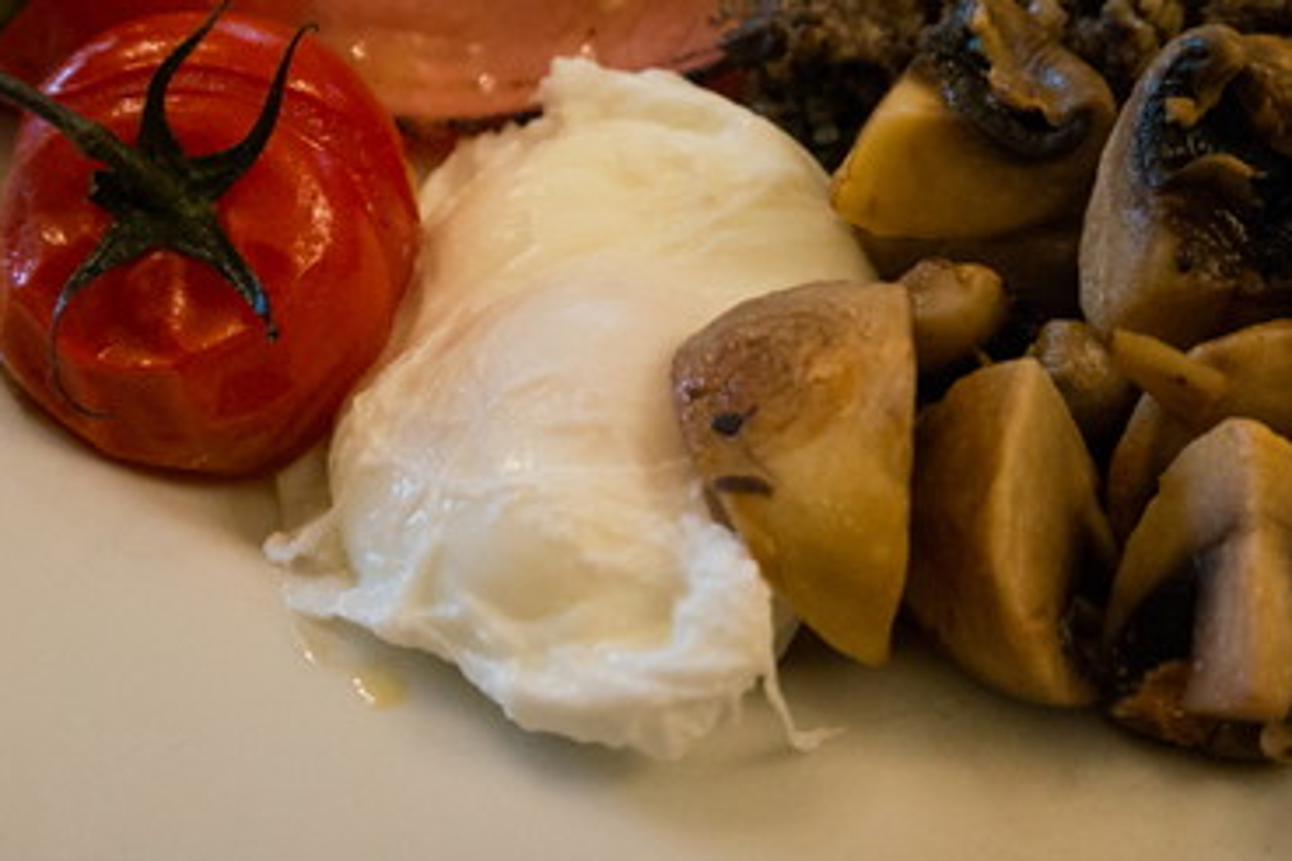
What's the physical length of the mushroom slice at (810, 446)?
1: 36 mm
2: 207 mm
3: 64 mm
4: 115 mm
1
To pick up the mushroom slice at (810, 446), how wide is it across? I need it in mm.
21 mm
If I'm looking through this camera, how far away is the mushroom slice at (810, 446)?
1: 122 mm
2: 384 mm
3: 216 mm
3
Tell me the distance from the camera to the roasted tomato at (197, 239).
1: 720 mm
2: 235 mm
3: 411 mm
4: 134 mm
2
